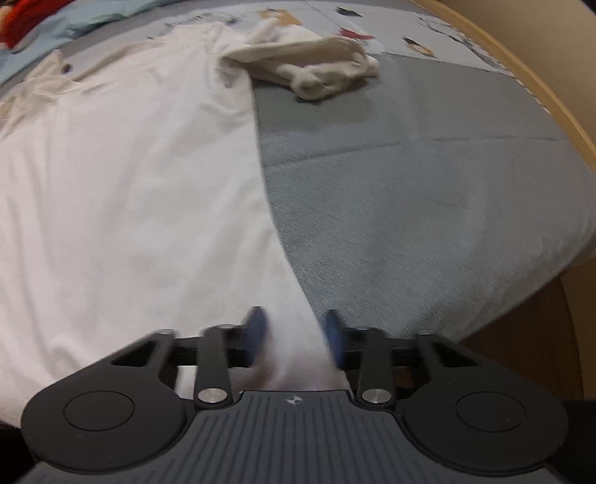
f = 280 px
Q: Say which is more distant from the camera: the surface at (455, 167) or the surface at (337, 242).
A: the surface at (455, 167)
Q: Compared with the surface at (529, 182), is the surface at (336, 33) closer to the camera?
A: no
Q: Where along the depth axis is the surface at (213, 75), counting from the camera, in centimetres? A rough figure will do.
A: about 27 cm
